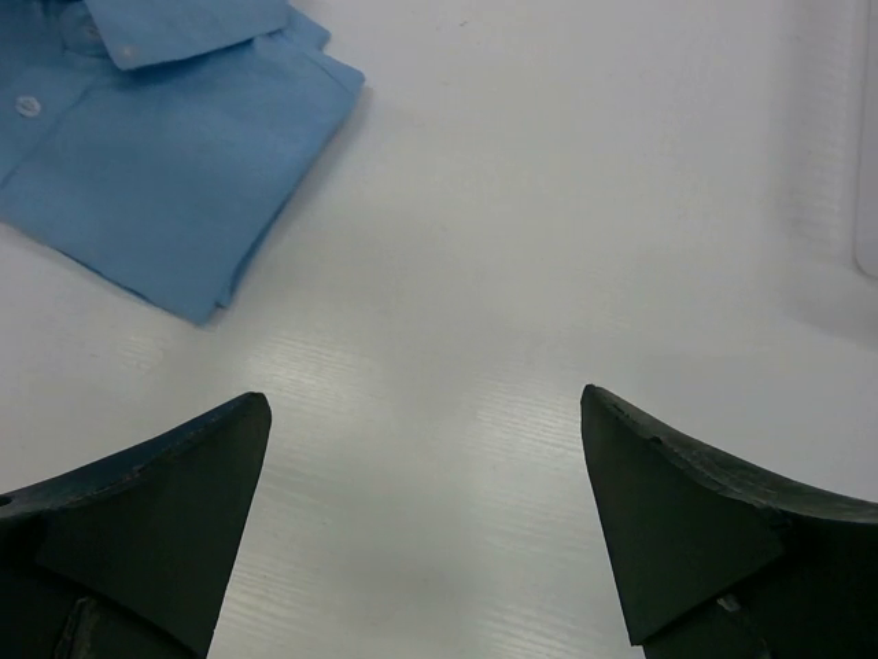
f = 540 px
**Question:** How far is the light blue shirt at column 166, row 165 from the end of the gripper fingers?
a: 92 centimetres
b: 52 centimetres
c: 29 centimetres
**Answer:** c

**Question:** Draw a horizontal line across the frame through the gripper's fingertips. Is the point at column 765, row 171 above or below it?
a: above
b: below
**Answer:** a

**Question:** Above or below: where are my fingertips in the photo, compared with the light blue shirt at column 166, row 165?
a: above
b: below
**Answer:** b

